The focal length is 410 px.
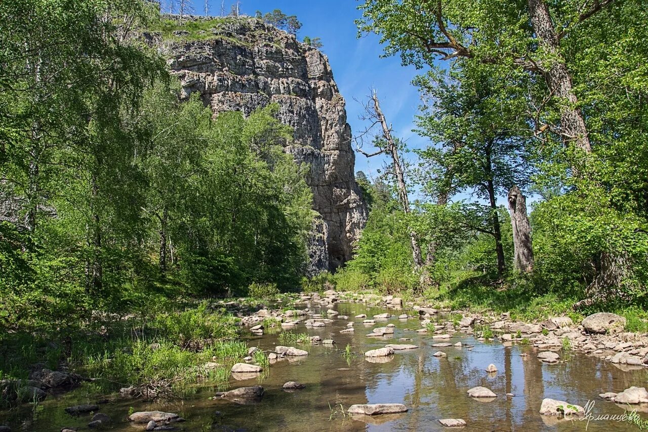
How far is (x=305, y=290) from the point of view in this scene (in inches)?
1474

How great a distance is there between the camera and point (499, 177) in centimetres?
1994

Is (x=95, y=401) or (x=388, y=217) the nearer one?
(x=95, y=401)

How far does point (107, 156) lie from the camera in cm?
1659

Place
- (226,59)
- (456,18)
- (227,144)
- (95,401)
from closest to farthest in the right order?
(95,401) < (456,18) < (227,144) < (226,59)

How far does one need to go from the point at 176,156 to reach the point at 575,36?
23172 mm

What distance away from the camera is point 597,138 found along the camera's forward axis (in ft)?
41.8

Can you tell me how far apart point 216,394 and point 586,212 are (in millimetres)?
10316

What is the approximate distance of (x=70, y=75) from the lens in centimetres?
1627

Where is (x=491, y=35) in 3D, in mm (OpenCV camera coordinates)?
(6069, -6537, 15039)

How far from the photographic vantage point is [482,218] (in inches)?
748

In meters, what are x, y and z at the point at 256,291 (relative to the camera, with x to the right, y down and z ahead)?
(-4.75, 5.37, 29.34)

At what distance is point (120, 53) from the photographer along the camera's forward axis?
738 inches

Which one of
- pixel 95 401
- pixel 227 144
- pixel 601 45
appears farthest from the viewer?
pixel 227 144

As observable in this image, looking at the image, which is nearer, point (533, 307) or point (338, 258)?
point (533, 307)

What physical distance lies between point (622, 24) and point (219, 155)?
24.8 meters

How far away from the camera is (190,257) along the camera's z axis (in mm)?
25375

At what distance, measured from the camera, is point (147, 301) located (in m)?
15.1

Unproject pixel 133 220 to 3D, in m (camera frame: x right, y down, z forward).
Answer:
(-8.13, 0.17, 17.73)

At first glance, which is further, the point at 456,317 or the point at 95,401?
the point at 456,317

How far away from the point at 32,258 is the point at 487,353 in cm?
1253

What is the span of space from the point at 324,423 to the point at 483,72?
15028 mm

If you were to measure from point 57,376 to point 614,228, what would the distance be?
528 inches
